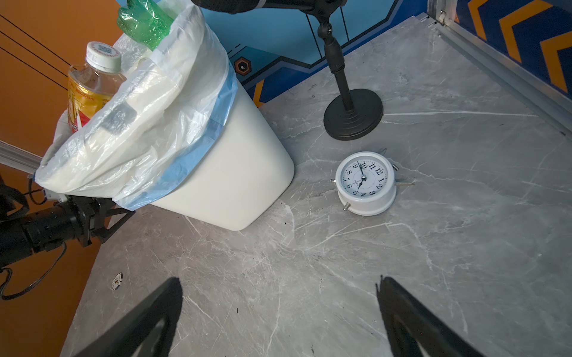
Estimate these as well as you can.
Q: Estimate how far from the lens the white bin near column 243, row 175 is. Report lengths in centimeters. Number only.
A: 30.6
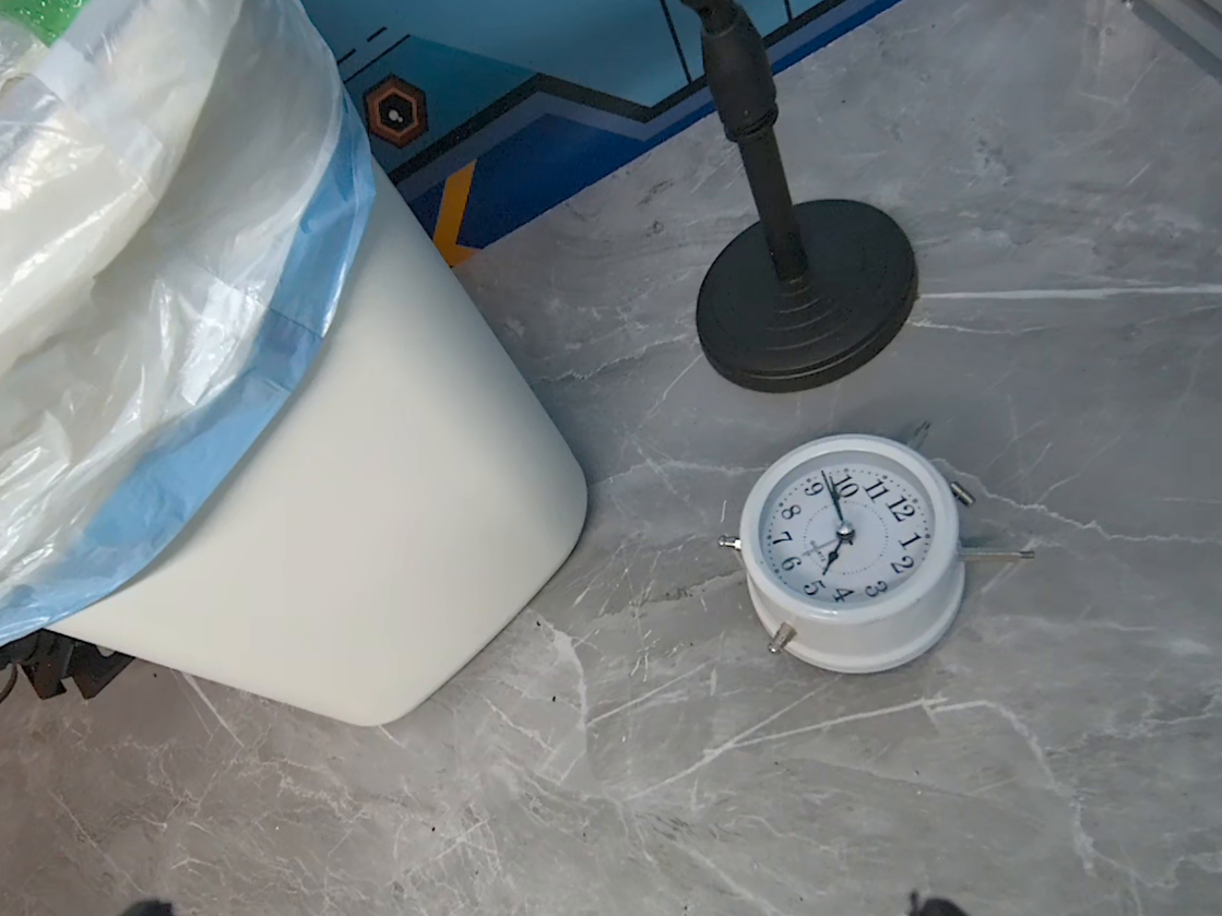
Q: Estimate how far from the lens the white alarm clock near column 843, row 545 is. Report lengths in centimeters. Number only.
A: 29.9
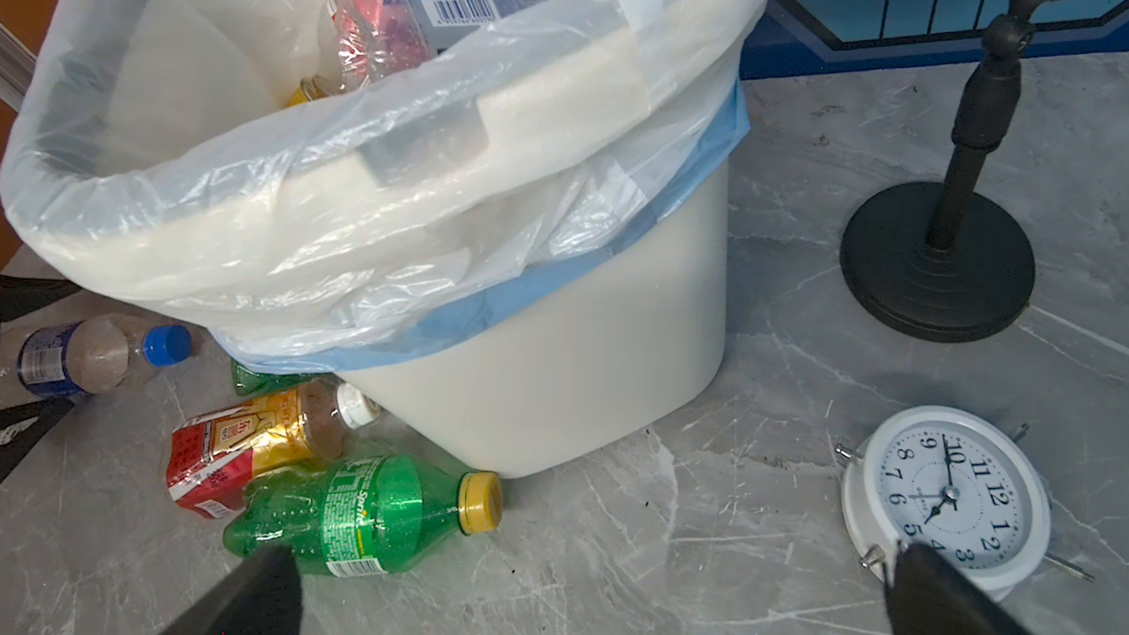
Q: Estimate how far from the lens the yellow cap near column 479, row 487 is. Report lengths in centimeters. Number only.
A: 34.6
